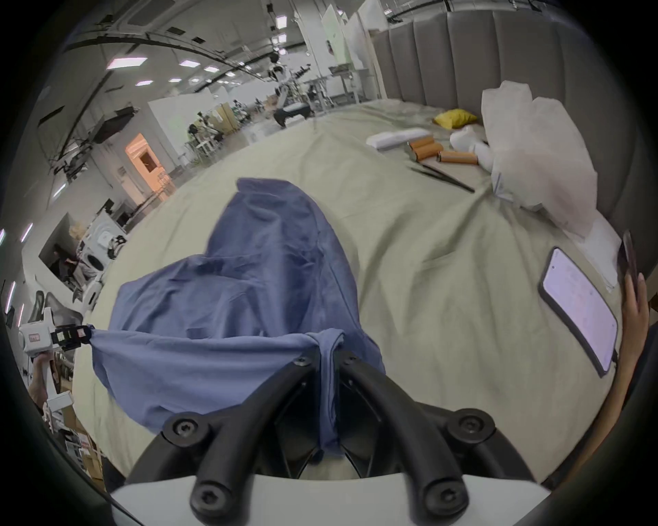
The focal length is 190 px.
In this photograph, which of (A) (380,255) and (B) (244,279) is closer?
(A) (380,255)

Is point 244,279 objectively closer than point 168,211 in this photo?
Yes

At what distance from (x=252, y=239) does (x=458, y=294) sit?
242 mm

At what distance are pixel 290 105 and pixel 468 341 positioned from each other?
13.849 feet

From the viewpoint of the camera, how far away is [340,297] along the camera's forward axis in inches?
6.34

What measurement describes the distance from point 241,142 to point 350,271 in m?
4.939

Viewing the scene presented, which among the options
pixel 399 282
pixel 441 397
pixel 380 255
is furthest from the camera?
pixel 380 255

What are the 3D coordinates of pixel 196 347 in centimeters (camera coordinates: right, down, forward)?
(-13.2, 8.3, 15.2)

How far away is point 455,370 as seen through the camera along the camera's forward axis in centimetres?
11.3

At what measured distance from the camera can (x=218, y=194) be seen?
1.464 ft

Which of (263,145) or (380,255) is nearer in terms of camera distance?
(380,255)

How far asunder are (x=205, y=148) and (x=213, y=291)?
18.936 feet

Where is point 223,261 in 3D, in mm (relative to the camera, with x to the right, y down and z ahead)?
(-141, -2, 237)

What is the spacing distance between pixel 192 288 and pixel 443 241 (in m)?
0.329

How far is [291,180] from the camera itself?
0.350 metres

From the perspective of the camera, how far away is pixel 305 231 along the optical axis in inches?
8.39

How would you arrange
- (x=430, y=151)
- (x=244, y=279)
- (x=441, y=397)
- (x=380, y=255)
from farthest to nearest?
(x=430, y=151)
(x=244, y=279)
(x=380, y=255)
(x=441, y=397)

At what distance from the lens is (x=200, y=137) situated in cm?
416.5

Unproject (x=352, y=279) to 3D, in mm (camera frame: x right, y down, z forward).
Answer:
(21, 14, 177)

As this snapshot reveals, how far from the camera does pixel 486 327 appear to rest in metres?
0.122

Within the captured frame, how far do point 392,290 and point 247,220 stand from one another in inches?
8.24

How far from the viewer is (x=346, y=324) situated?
148 mm

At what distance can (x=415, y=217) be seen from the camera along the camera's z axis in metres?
0.210
